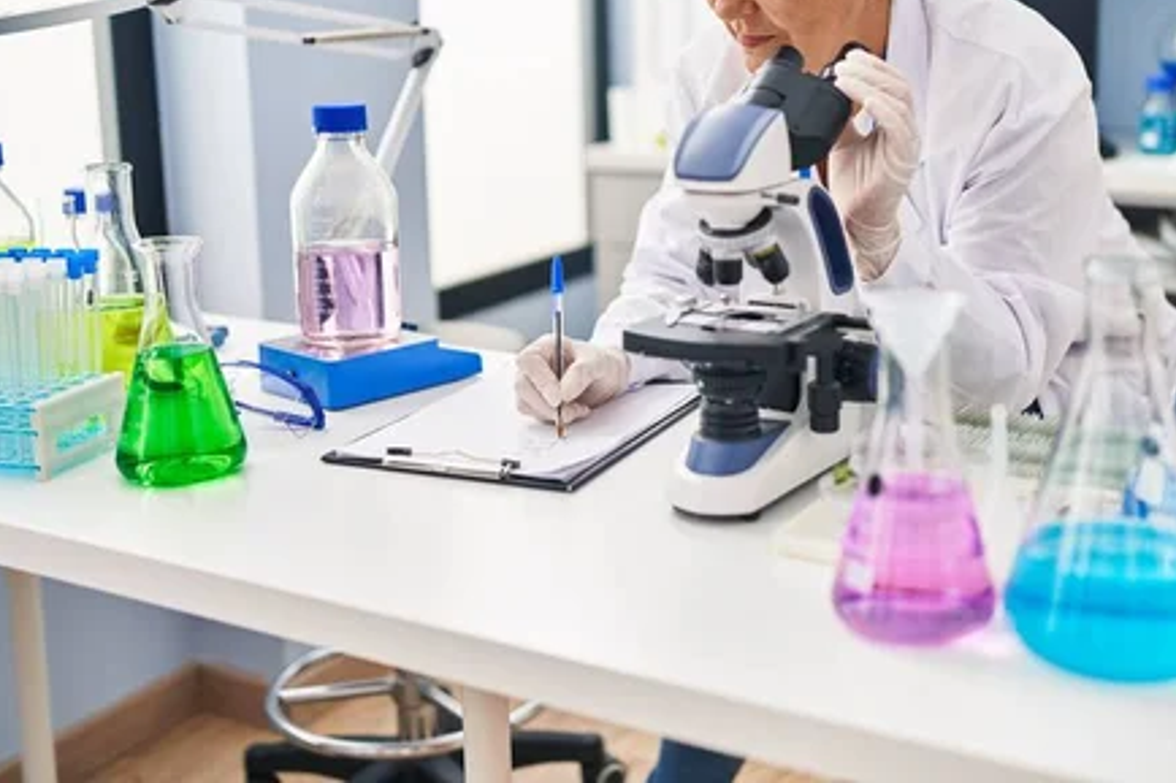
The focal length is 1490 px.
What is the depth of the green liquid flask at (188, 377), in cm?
123.9
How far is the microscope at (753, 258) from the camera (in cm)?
113.9
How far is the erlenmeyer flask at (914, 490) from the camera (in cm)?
90.6
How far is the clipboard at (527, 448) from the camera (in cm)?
132.5
